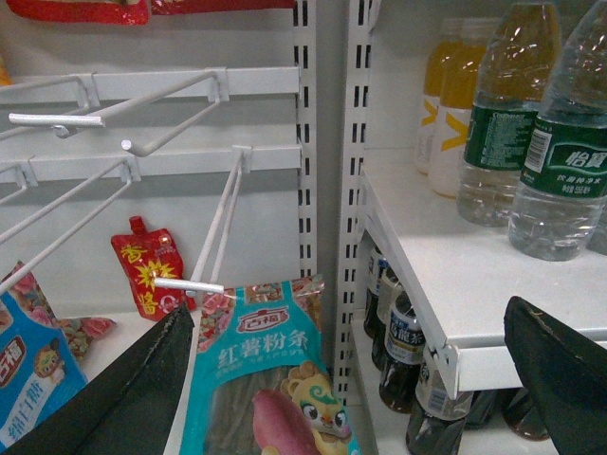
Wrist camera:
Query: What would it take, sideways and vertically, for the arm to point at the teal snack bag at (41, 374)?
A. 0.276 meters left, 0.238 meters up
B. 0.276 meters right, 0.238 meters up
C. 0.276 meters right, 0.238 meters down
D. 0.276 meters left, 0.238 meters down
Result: D
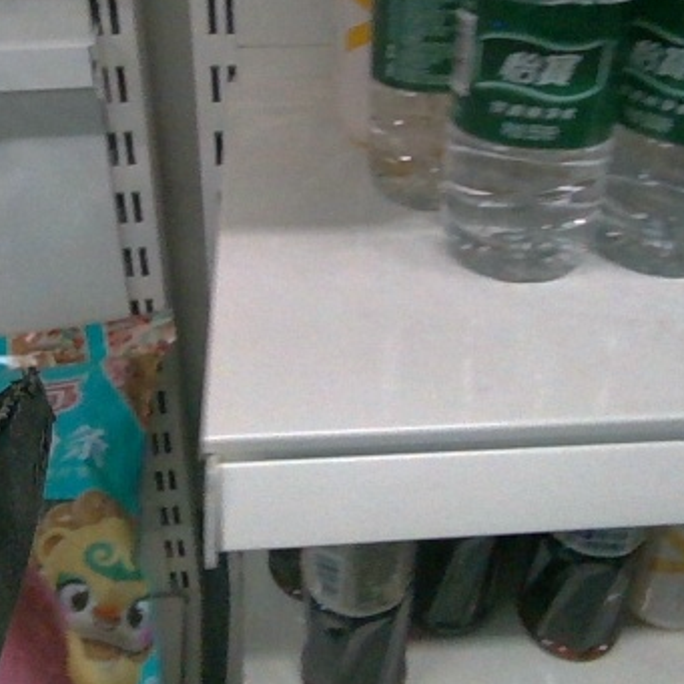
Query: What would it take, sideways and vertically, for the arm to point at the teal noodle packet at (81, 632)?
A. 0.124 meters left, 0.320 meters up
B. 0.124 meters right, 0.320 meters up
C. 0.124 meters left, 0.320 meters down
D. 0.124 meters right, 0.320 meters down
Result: C
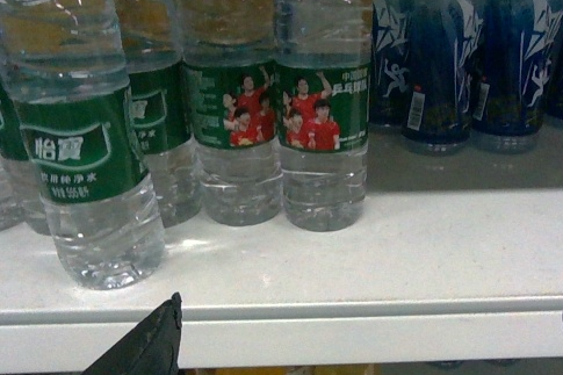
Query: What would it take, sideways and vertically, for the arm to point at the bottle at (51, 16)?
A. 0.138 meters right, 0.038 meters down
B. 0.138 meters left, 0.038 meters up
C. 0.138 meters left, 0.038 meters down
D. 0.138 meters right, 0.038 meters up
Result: B
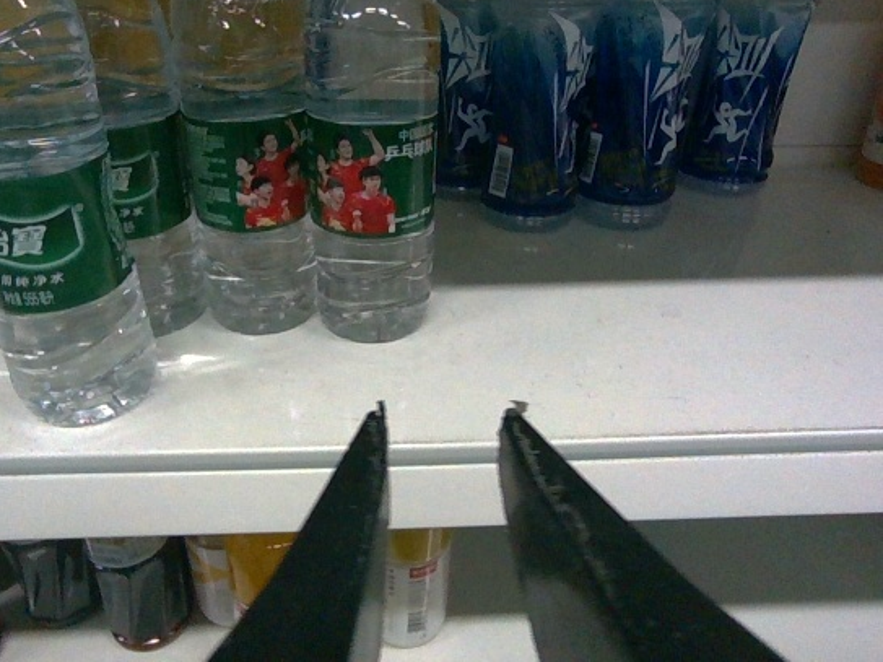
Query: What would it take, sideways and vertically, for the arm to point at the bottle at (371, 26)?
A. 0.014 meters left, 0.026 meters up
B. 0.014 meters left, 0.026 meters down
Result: A
